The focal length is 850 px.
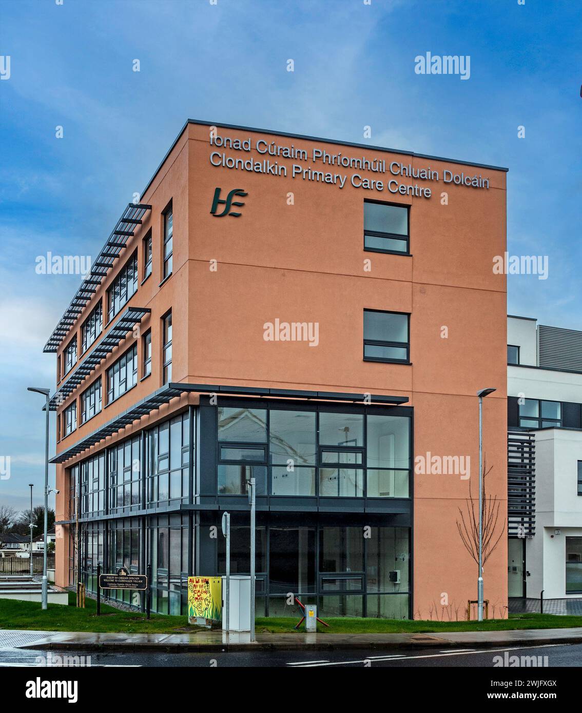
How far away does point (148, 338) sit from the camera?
31281 millimetres

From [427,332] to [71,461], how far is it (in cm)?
2816

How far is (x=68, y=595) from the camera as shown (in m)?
35.5

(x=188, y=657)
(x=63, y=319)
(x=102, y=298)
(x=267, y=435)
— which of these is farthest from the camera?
(x=63, y=319)

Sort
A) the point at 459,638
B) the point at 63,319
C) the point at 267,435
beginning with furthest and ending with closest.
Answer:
the point at 63,319 > the point at 267,435 > the point at 459,638

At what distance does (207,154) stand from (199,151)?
256 mm

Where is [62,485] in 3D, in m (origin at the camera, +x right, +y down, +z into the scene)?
(-14.26, 8.05, 52.78)

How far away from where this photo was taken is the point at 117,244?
34.7 meters

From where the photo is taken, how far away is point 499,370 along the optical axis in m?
29.0

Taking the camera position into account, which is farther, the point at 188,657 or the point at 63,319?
the point at 63,319

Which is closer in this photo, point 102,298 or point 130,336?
point 130,336

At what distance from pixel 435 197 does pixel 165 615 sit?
16081 mm

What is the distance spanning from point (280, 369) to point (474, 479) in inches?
300

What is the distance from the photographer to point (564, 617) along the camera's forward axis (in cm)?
2614

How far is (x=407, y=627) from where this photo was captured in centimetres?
2222

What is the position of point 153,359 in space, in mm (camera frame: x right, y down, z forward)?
(-4762, 98, 29250)

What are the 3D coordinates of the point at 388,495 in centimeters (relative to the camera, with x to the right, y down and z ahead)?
(308, 440, 2670)

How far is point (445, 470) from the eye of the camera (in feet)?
90.3

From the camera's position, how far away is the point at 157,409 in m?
28.1

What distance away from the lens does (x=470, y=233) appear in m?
29.1

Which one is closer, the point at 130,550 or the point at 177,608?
the point at 177,608

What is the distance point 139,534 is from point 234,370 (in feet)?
30.2

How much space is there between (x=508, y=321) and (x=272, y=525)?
25090 mm
